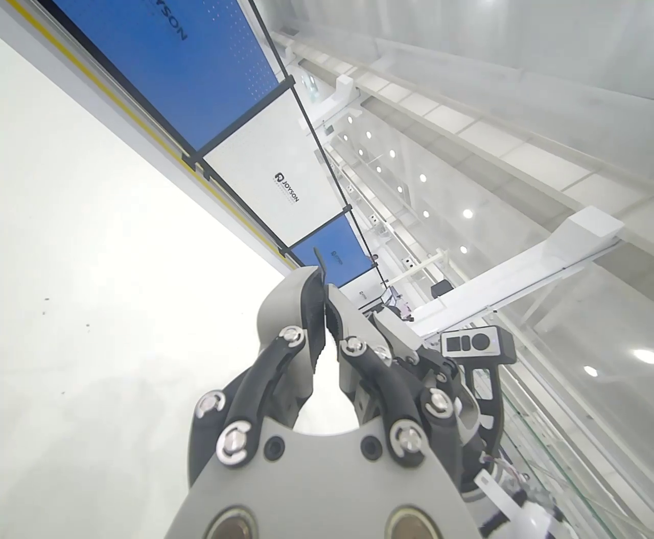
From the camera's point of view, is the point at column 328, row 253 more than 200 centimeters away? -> yes
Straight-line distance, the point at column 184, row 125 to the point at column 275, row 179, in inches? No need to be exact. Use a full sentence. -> The real-world distance between the point at column 184, row 125 and the point at column 275, row 179 is approximately 32 inches.
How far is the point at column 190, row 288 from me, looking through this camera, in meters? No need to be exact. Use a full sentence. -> In camera coordinates, the point at column 190, row 288 has a depth of 0.30 meters.
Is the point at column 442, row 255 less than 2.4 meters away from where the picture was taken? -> no
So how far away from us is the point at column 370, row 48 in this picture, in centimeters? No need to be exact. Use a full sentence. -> The camera is separated from the point at column 370, row 48 by 449 centimeters.
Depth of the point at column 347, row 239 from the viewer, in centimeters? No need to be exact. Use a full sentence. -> From the viewpoint of this photo, the point at column 347, row 239 is 322 centimeters away.
